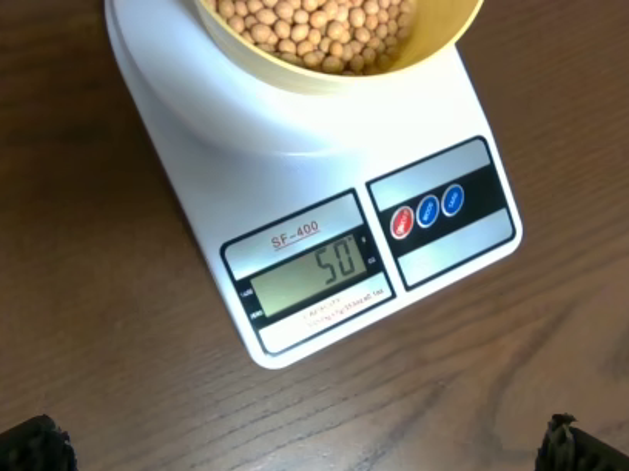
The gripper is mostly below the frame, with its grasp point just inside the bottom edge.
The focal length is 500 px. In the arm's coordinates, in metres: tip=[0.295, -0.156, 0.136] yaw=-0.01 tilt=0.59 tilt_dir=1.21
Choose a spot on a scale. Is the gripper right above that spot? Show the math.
Scale: pixel (344, 190)
Where the gripper would land: (239, 376)
Gap right in the picture ≈ 0.043 m
Gap up in the picture ≈ 0.086 m
Picture right, in the arm's axes = (cos(yaw), sin(yaw)) = (cos(-0.01), sin(-0.01)) = (1.000, -0.010)
Picture up, in the arm's axes = (-sin(yaw), cos(yaw)) = (0.010, 1.000)
Move = gap right · picture right + gap up · picture up = 0.043 · (1.000, -0.010) + 0.086 · (0.010, 1.000) = (0.044, 0.086) m
New position = tip + move = (0.295, -0.156) + (0.044, 0.086) = (0.339, -0.070) m
Distance to move = √(0.044² + 0.086²) = 0.097 m
Lined up (within 0.02 m)? 0.097 ≥ 0.02, so no
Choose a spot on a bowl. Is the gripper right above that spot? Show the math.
Bowl: pixel (276, 71)
Where the gripper would land: (239, 376)
Gap right in the picture ≈ 0.002 m
Gap up in the picture ≈ 0.109 m
Picture right, in the arm's axes = (cos(yaw), sin(yaw)) = (cos(-0.01), sin(-0.01)) = (1.000, -0.010)
Picture up, in the arm's axes = (-sin(yaw), cos(yaw)) = (0.010, 1.000)
Move = gap right · picture right + gap up · picture up = 0.002 · (1.000, -0.010) + 0.109 · (0.010, 1.000) = (0.003, 0.109) m
New position = tip + move = (0.295, -0.156) + (0.003, 0.109) = (0.298, -0.047) m
Distance to move = √(0.003² + 0.109²) = 0.109 m
Lined up (within 0.02 m)? 0.109 ≥ 0.02, so no
